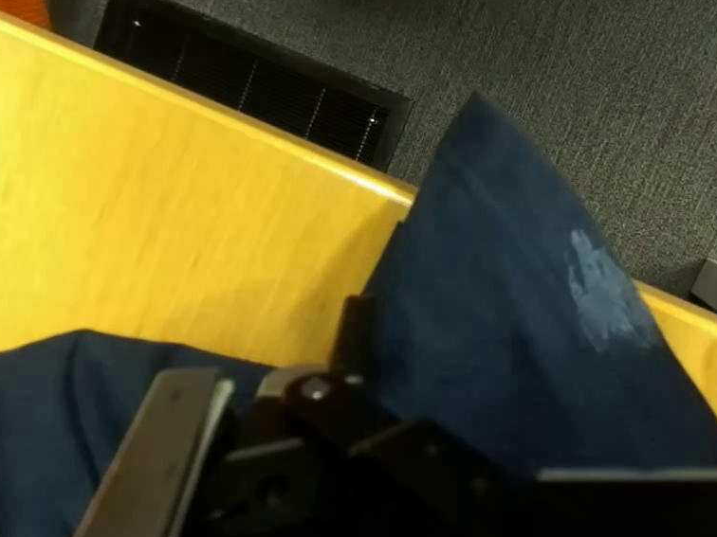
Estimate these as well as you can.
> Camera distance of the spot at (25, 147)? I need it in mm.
About 207 mm
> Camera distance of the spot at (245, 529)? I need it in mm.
About 115 mm
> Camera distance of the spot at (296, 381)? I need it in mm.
About 117 mm
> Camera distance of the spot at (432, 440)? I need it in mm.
About 94 mm
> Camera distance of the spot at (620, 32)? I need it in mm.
About 839 mm
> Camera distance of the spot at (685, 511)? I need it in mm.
About 86 mm
